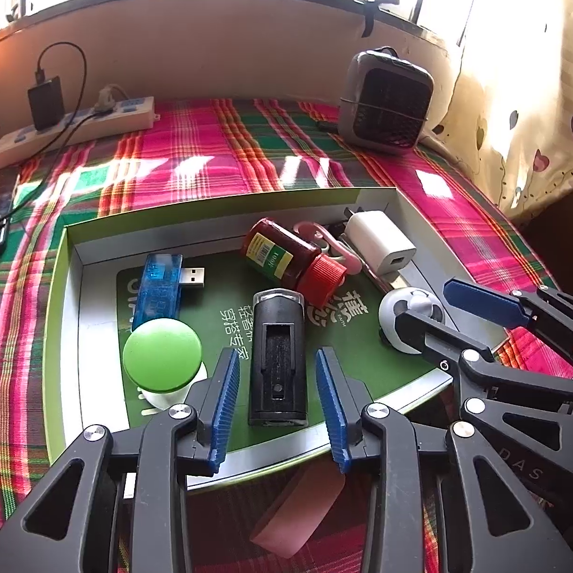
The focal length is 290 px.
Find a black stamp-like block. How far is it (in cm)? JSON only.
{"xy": [278, 375], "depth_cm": 12.1}
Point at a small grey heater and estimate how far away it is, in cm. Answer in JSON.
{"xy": [384, 98], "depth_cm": 28.5}
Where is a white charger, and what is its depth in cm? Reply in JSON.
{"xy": [380, 239], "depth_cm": 17.2}
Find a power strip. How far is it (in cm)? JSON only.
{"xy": [74, 131], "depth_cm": 24.7}
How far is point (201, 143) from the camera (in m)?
0.29
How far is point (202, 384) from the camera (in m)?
0.10
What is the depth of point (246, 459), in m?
0.11
